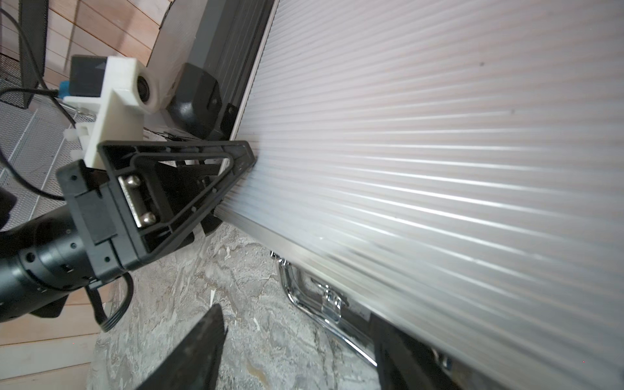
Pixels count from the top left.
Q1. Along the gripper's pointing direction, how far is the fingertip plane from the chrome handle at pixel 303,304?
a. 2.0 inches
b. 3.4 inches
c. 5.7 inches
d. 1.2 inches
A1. a

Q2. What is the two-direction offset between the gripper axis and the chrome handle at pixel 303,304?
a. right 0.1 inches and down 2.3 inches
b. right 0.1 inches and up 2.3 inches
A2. a

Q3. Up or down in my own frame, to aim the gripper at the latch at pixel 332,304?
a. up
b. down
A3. b

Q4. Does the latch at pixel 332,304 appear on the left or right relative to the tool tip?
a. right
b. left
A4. a

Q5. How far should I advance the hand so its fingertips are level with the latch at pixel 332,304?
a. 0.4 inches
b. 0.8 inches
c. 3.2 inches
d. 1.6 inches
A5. d

